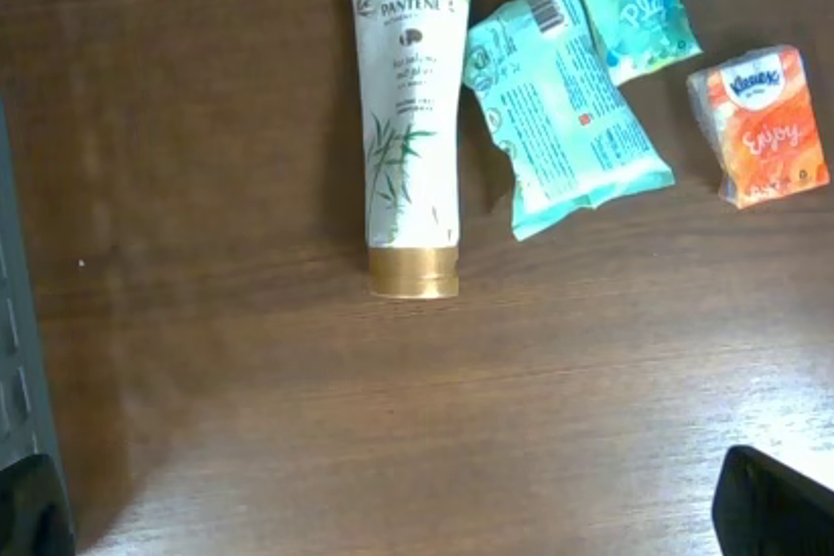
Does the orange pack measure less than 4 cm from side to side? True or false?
false
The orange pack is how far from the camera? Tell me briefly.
Close to 33.6 cm.
